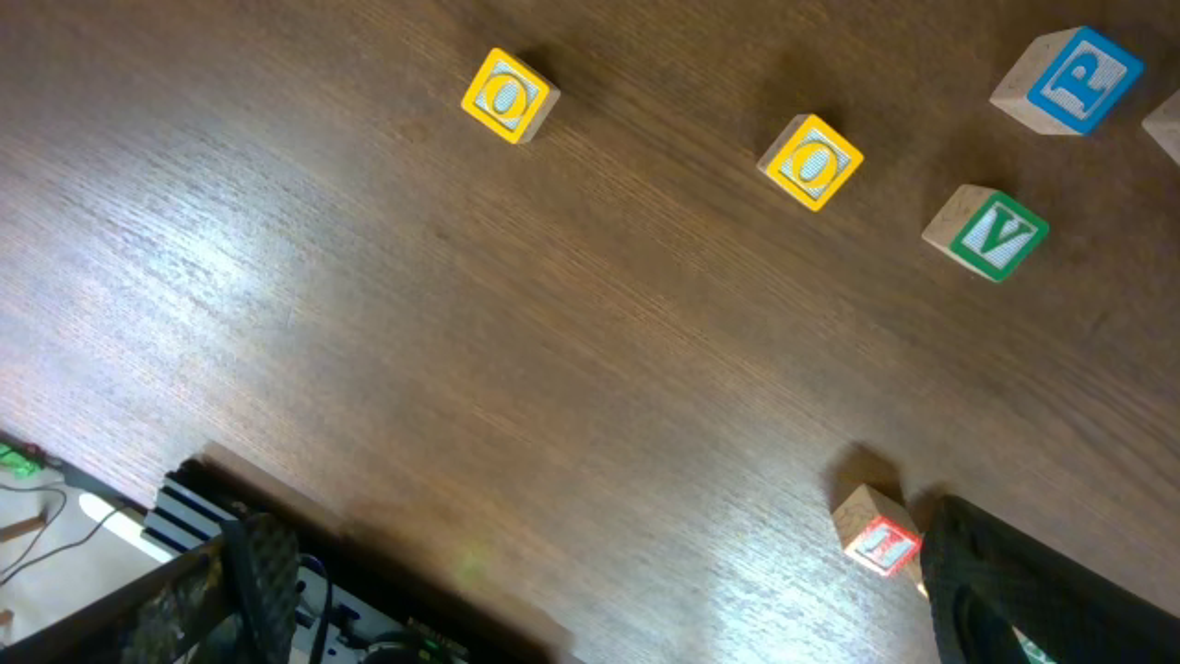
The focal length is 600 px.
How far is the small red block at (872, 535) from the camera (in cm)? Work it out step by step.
Physical span ≈ 3.9 cm
Opposite edges: (855, 562), (895, 502)
Span in pixels = √((895 - 855)² + (562 - 502)²) = 72 px
Distance = focal length × physical span / span in pixels = 600 × 3.9 / 72 = 32.5 cm
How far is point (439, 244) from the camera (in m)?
0.32
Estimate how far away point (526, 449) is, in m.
0.36
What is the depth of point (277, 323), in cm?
35.2
